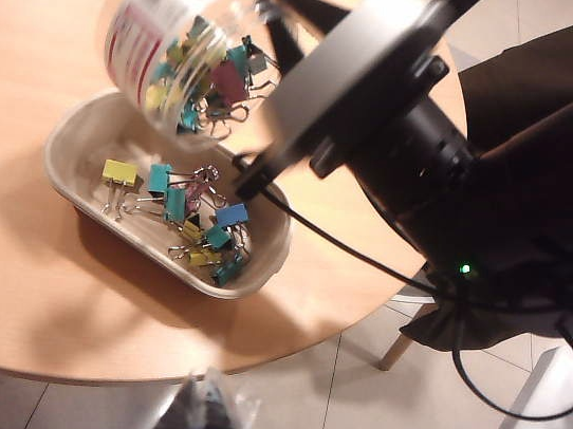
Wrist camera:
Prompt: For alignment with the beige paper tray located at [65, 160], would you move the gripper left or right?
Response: left

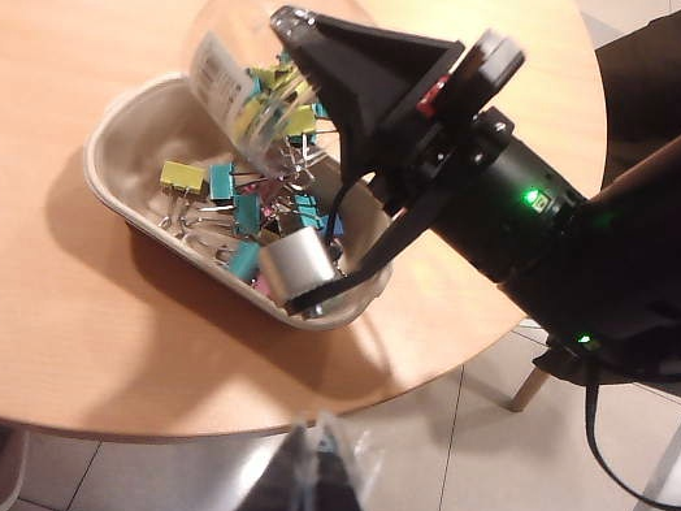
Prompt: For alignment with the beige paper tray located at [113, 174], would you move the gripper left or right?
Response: left

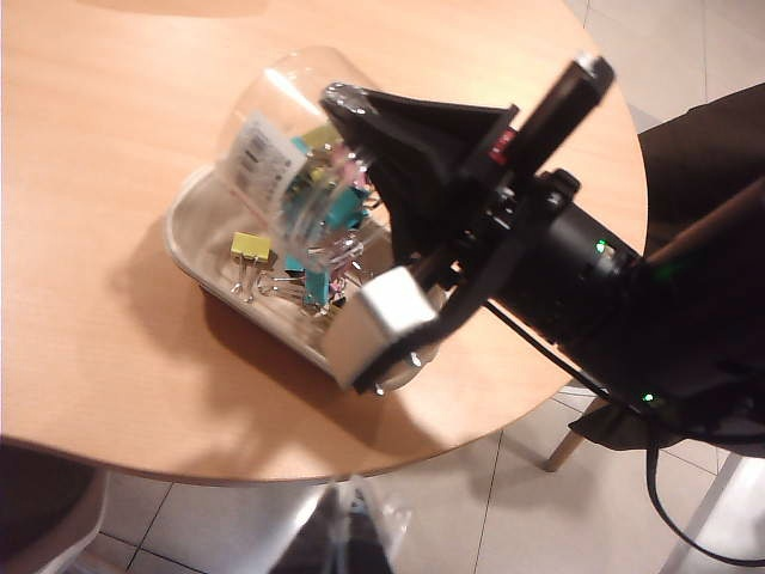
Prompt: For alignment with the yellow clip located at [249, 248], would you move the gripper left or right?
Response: left

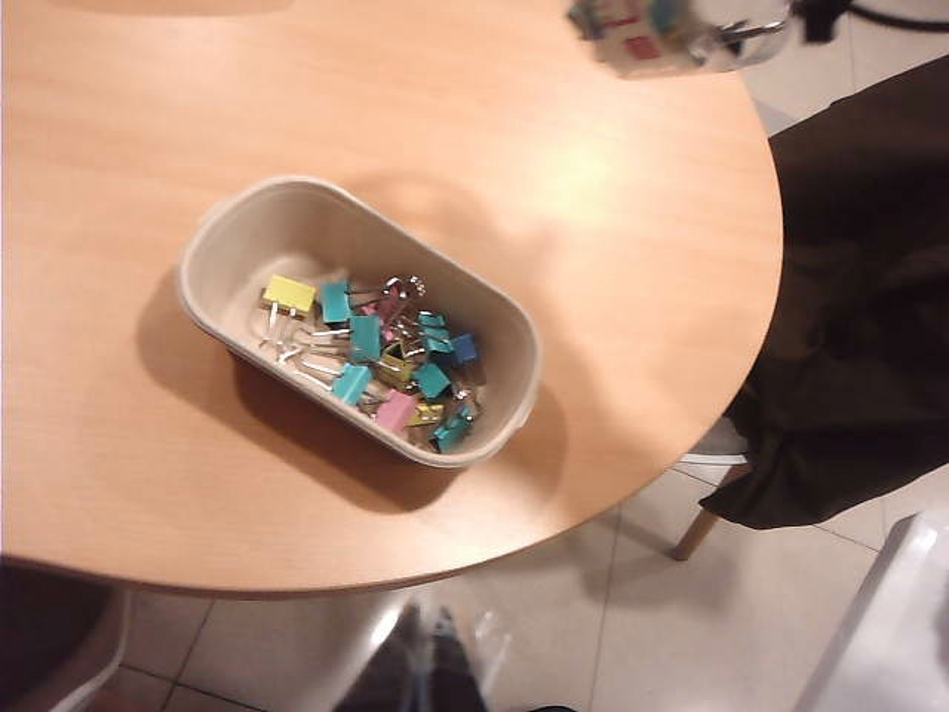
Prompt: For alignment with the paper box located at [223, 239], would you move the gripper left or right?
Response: left

